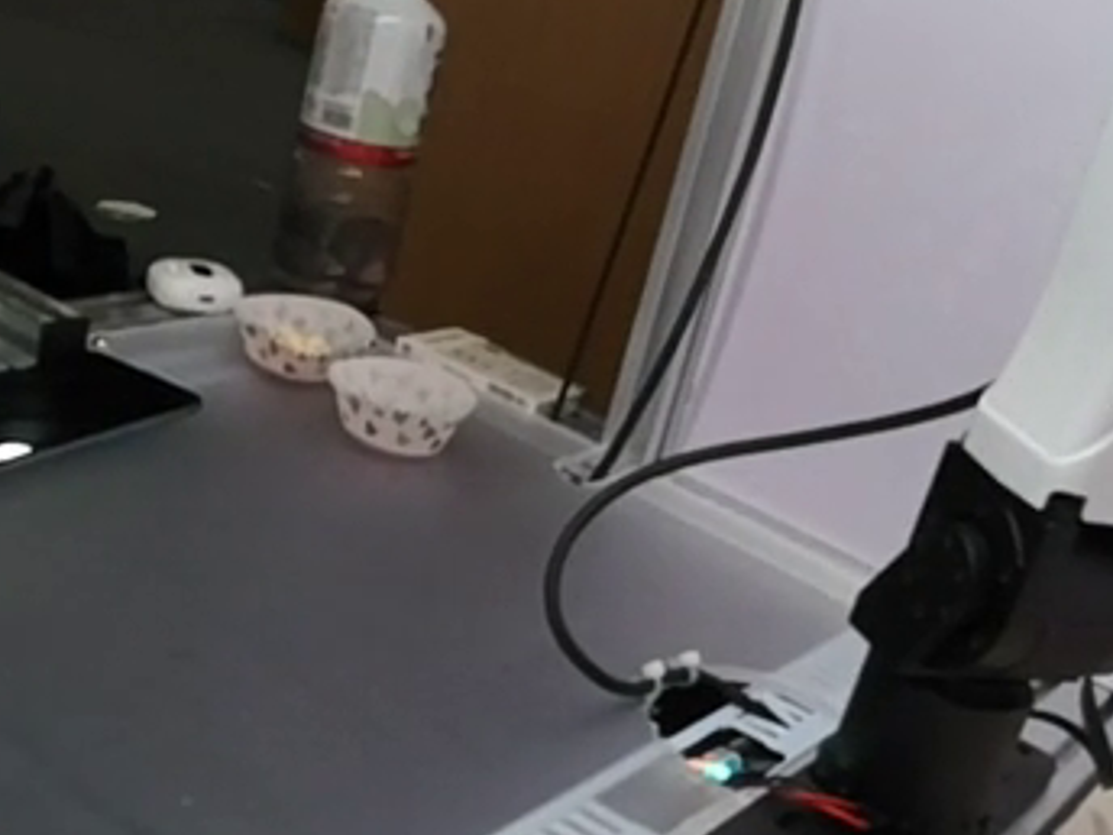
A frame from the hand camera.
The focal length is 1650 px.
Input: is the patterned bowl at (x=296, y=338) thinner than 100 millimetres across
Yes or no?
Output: Yes.
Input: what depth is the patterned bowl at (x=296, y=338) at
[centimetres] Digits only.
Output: 86.0
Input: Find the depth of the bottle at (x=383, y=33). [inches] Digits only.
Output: 36.0
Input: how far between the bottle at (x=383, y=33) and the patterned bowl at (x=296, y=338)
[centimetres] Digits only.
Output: 20.2
